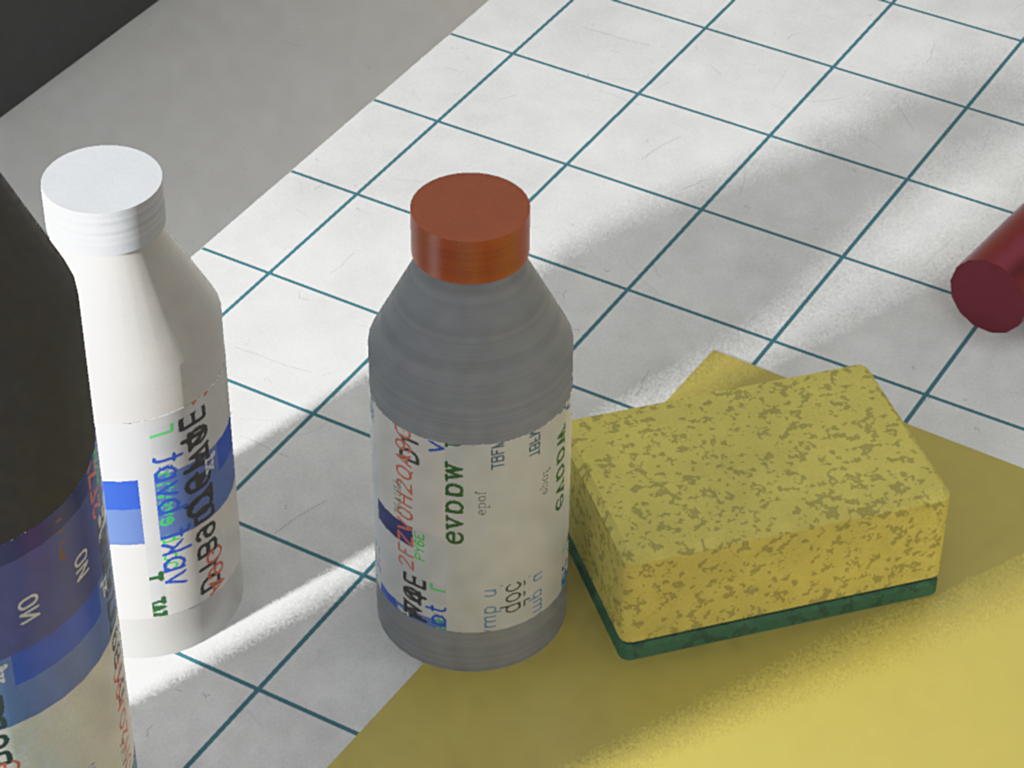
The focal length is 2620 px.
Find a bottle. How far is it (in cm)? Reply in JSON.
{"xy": [471, 435], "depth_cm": 66.2}
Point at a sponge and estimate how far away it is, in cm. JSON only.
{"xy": [751, 511], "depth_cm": 70.9}
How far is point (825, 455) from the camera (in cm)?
72.8
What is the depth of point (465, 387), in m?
0.655
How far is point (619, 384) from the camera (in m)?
0.814
